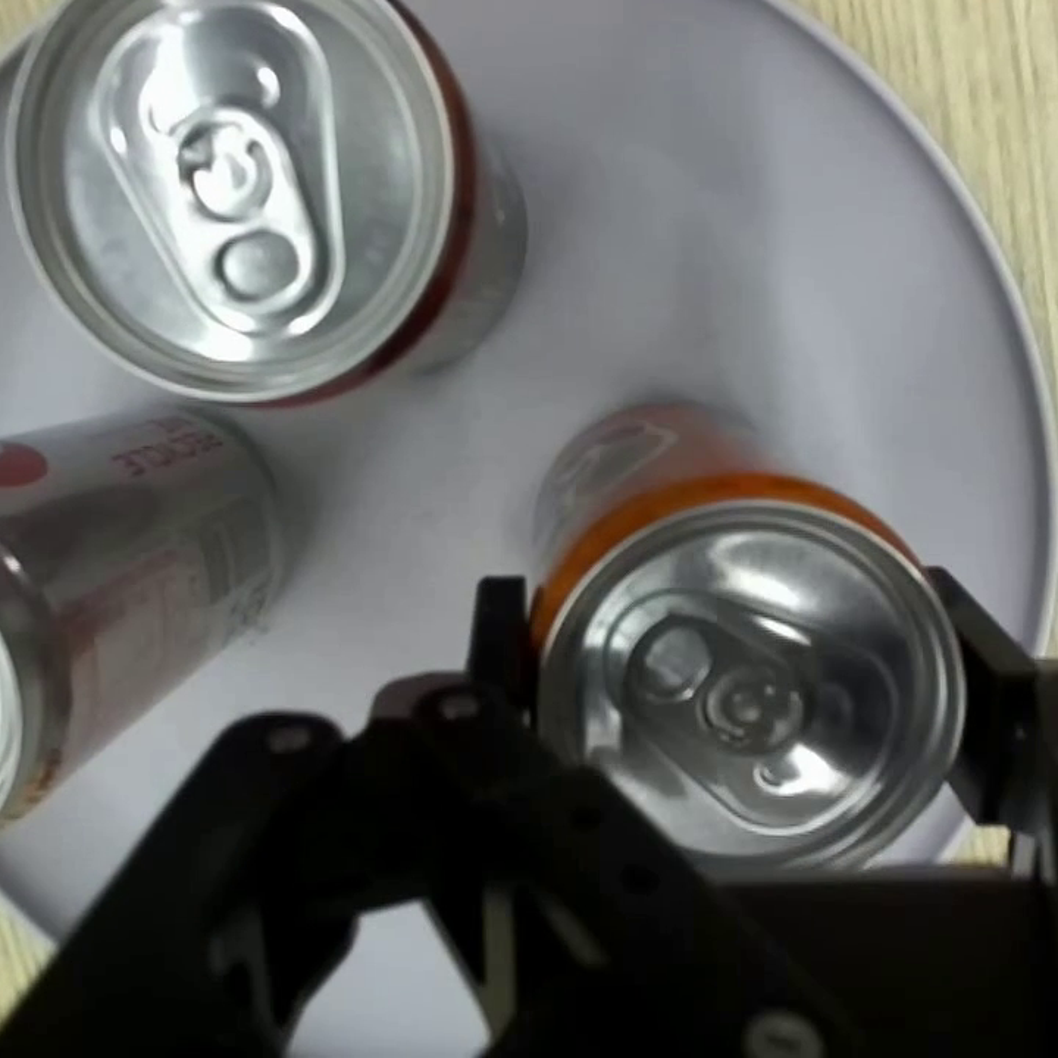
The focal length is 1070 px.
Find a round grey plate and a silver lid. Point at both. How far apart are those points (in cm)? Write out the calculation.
Round grey plate: at (763, 274), depth: about 22.5 cm
Silver lid: at (234, 174), depth: about 12.7 cm
Difference in the image plane: about 8.6 cm
Depth difference = 22.5 - 12.7 = 9.8 cm
Straight-line distance = sqrt(difference in the image plane^2 + depth difference^2) = sqrt(8.6^2 + 9.8^2) = 13.0 cm
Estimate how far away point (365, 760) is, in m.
0.118
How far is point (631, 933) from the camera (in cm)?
7.8
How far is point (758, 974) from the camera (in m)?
0.073
